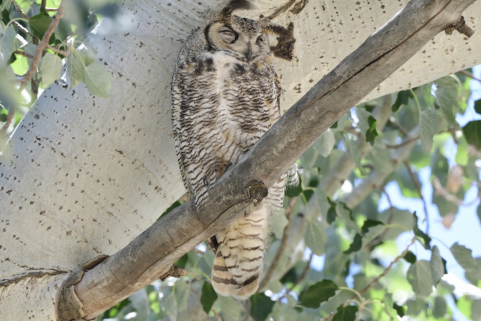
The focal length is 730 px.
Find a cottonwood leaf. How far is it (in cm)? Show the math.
Pixel: (447, 97)
Edge pixels: (444, 77), (449, 123)
Size in the image = √((449 − 444)² + (123 − 77)²) = 46 px
True size ≈ 8.5 cm
Distance = focal length × true size / size in the image = 730 × 8.5 / 46 = 134.9 cm
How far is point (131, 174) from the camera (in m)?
1.101
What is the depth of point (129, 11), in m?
1.178
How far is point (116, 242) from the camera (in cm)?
110.6
